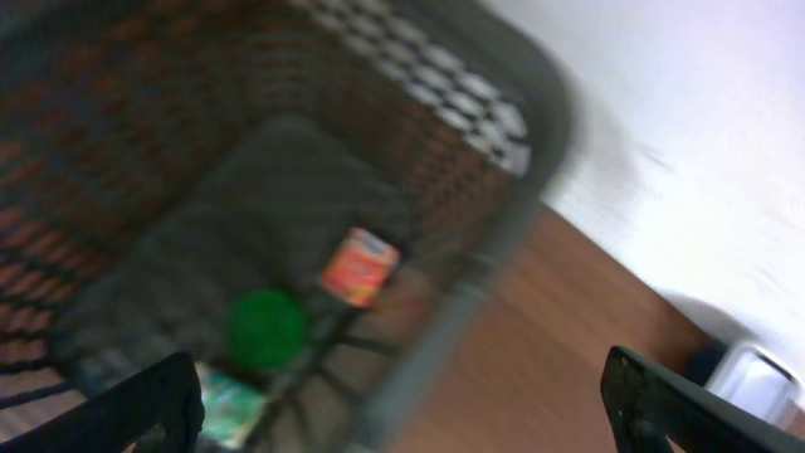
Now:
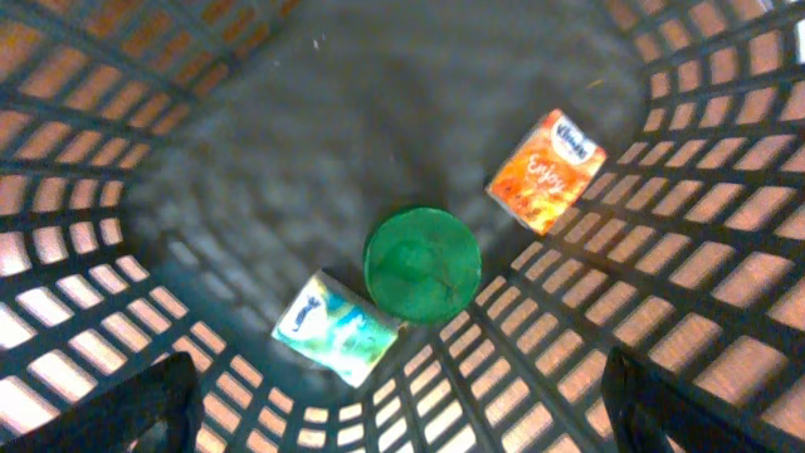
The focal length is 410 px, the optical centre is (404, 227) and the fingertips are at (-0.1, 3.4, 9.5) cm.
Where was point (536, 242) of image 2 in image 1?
[359, 313]
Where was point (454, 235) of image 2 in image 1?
[283, 305]
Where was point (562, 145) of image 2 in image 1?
[365, 248]
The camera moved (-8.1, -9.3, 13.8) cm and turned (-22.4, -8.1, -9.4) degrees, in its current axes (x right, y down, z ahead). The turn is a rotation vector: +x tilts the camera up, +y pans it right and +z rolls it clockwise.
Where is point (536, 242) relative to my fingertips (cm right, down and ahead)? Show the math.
Match in image 1: (359, 313)
Lens distortion: small
With the camera's turn undone = (359, 313) rotated by (22.4, 8.1, 9.4) degrees = (418, 147)
Disparity in x = 418 − 536 = -118 px
Pixels from centre = 418 − 404 = 14 px
Depth = (focal length × move right − pixels from centre × move ahead) / disparity = (410 × (-8.1) − 14 × 13.8) / (-118) = (-3321 − 193.2) / (-118) = -3514.2 / (-118) = 29.8 cm
Right of the camera = (x − centre x) × depth / focal length = (536 − 404) × 29.8 / 410 = 9.6 cm
Down from the camera = (y − centre y) × depth / focal length = (242 − 227) × 29.8 / 410 = 1.1 cm
Offset = (right, down, depth) − fingertips = (9.6, 1.1, 29.8) − (-0.1, 3.4, 9.5) = (9.7, -2.3, 20.3) cm
Would closing now pinch that exact spot? no
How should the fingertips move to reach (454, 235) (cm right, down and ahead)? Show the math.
Match in image 1: (283, 305)
Lens distortion: small
With the camera's turn undone = (283, 305) rotated by (22.4, 8.1, 9.4) degrees = (346, 127)
Disparity in x = 346 − 454 = -108 px
Pixels from centre = 346 − 404 = -58 px
Depth = (focal length × move right − pixels from centre × move ahead) / disparity = (410 × (-8.1) − (-58) × 13.8) / (-108) = (-3321 − (-800.4)) / (-108) = -2520.6 / (-108) = 23.3 cm
Right of the camera = (x − centre x) × depth / focal length = (454 − 404) × 23.3 / 410 = 2.8 cm
Down from the camera = (y − centre y) × depth / focal length = (235 − 227) × 23.3 / 410 = 0.5 cm
Offset = (right, down, depth) − fingertips = (2.8, 0.5, 23.3) − (-0.1, 3.4, 9.5) = (2.9, -2.9, 13.8) cm
Would closing now pinch that exact spot? no
